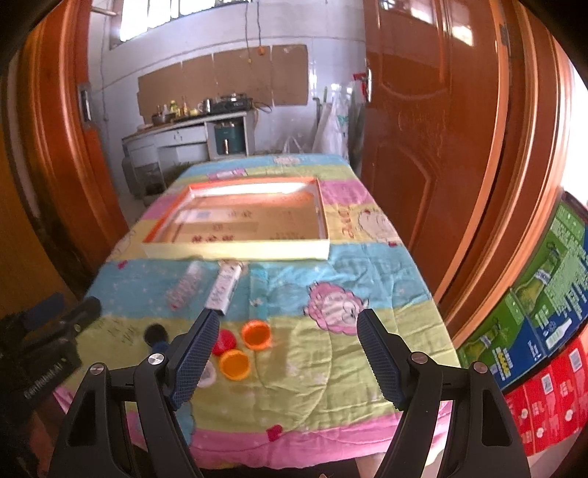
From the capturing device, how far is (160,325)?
0.23m

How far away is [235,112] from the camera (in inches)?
57.12

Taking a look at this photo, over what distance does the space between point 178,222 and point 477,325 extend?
2.678ft

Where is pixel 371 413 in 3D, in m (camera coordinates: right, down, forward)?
(0.074, 0.148, 0.159)

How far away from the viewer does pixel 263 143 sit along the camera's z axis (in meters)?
2.05

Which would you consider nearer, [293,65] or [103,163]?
[103,163]

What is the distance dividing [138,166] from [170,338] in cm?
214.4

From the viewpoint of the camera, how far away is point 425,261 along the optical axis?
0.65m

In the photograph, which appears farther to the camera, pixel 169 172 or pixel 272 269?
pixel 169 172

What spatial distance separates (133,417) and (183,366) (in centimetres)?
19.2

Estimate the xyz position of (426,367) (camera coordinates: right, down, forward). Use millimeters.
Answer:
(49, 42, 63)

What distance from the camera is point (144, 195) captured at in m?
1.91

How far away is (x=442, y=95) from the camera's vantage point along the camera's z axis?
1.322 feet

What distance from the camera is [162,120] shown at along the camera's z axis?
1.49 m

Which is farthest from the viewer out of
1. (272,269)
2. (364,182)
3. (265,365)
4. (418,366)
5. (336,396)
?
(364,182)

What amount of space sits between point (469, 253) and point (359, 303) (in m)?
0.46

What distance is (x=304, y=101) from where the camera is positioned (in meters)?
1.83

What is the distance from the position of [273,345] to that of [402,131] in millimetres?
824

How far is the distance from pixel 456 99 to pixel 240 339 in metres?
0.69

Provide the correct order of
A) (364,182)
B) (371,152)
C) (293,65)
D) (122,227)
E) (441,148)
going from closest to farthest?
(122,227) < (441,148) < (371,152) < (364,182) < (293,65)

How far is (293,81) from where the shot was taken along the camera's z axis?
1.70 meters

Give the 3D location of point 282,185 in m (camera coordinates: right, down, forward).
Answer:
(-0.016, -0.145, 0.480)

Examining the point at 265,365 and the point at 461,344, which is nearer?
the point at 265,365
